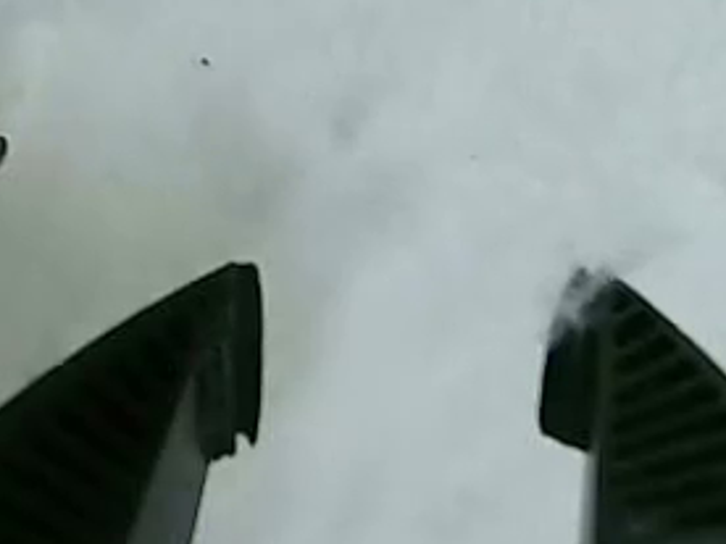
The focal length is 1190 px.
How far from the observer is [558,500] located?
197 millimetres

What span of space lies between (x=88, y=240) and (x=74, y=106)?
0.025 m

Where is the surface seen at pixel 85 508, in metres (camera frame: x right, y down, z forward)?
(-0.022, 0.019, 0.096)

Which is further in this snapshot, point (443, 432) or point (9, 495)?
point (443, 432)

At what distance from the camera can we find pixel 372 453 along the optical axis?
7.79 inches

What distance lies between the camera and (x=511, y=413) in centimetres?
19.9

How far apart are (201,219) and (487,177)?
0.165 ft

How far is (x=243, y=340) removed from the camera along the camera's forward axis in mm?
135

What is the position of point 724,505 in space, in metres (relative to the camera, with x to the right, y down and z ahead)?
(0.029, 0.018, 0.100)

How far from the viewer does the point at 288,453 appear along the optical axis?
7.78 inches

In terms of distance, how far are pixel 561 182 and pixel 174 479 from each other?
0.116 metres

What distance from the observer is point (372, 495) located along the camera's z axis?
197 mm

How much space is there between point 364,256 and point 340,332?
0.014 metres

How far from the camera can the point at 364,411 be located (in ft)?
0.654

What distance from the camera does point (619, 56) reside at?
0.214 meters

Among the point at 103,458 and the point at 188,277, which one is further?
the point at 188,277

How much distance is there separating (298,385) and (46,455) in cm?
9.9

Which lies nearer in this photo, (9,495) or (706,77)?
(9,495)

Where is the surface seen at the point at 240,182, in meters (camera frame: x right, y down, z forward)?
(-0.021, -0.016, 0.208)

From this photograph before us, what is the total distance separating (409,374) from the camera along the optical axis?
0.201 m
